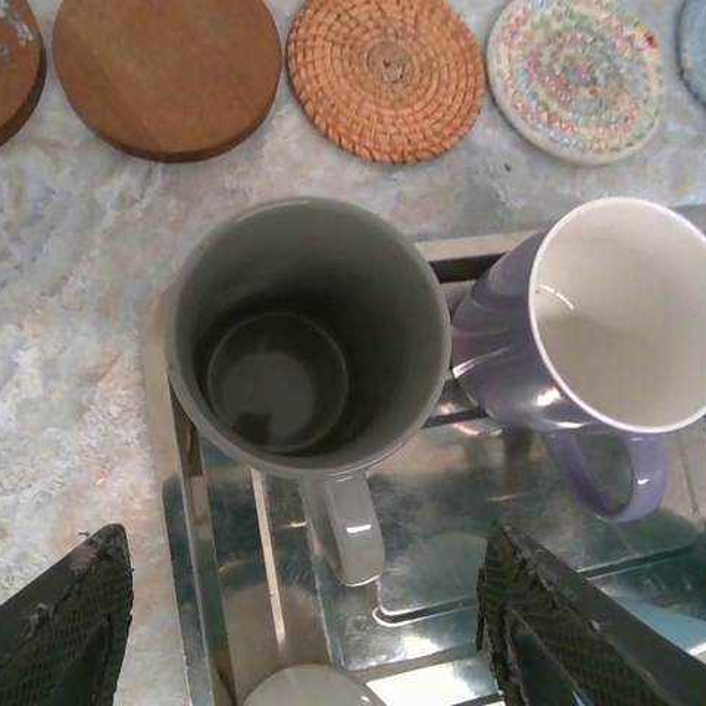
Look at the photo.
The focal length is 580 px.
Input: Reading the scene left to right like a line of text, which comes first, the purple cup seen at (631, 316) or the grey cup seen at (308, 331)?
Output: the grey cup
Input: Viewing this image upside down (turned, not mirrored), which side of the grey cup seen at (308, 331) is the purple cup seen at (631, 316) on, right or left?
Output: left
